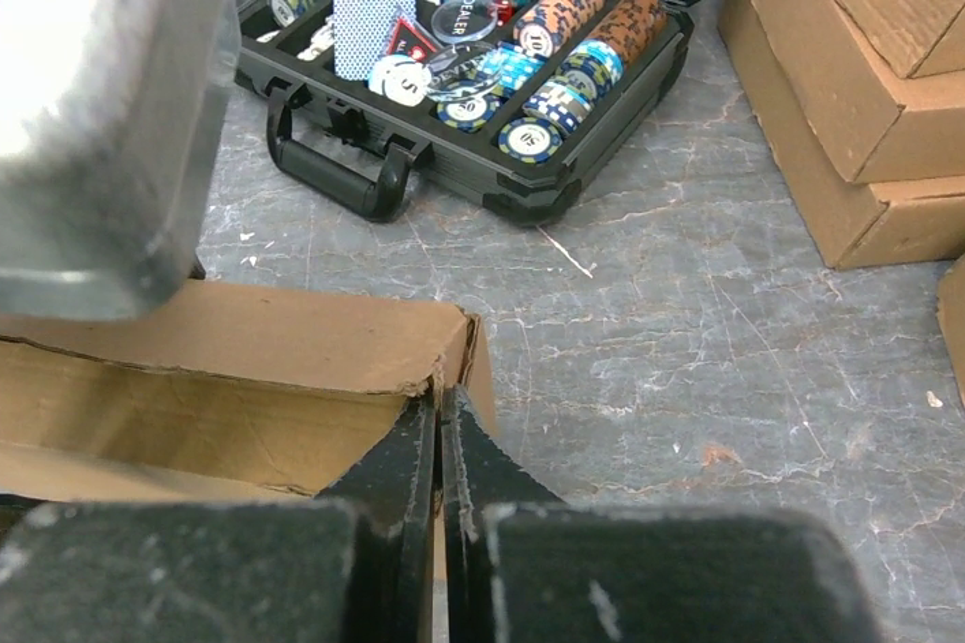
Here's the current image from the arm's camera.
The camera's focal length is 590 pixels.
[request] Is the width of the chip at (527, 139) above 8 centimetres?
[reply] no
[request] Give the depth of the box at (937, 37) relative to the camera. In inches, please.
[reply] 10.7 inches
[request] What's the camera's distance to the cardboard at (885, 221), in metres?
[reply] 0.323 metres
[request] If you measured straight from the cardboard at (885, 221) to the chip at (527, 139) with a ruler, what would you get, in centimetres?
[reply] 21.0 centimetres
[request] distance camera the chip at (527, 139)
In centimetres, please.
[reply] 38.6 centimetres
